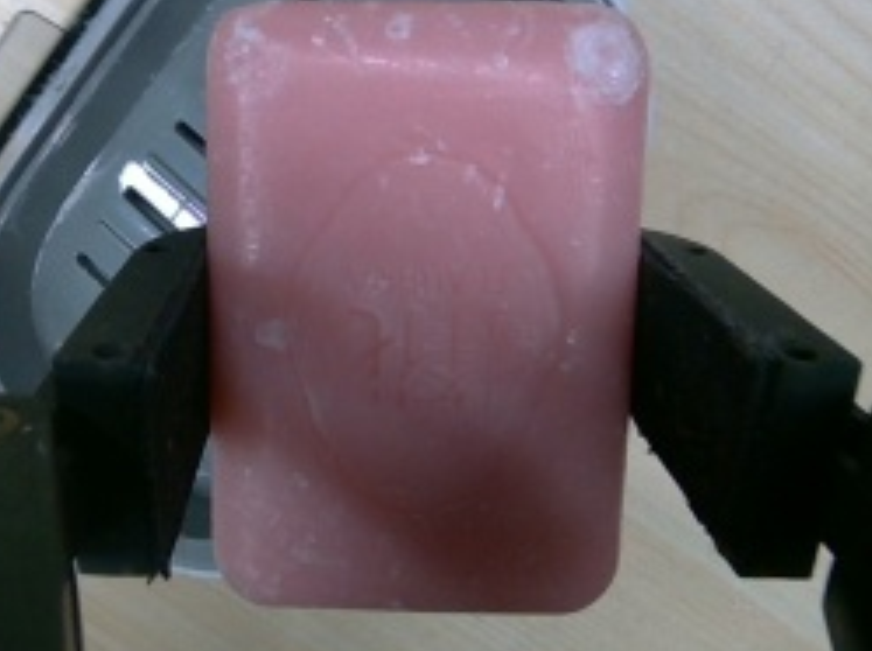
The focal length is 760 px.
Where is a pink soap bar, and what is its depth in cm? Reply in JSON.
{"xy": [428, 120], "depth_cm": 8.0}
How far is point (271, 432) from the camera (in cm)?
8.7
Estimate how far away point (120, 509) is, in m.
0.072
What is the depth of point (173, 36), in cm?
13.8
